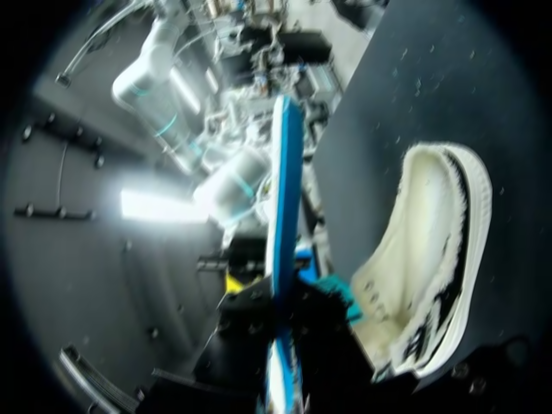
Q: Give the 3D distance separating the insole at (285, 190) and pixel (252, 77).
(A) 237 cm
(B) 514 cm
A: (A) 237 cm
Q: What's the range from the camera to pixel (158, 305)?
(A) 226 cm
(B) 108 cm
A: (A) 226 cm
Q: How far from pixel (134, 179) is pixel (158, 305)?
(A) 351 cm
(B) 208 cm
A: (B) 208 cm
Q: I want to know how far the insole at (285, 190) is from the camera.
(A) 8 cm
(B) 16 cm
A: (A) 8 cm
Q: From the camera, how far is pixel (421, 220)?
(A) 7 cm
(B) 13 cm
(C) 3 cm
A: (B) 13 cm
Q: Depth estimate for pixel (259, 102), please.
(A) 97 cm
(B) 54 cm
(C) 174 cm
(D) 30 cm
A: (C) 174 cm
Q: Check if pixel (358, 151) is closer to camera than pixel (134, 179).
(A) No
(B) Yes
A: (B) Yes
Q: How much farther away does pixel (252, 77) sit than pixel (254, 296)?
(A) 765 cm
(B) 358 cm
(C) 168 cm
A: (C) 168 cm
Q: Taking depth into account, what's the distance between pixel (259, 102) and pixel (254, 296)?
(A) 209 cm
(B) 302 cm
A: (A) 209 cm
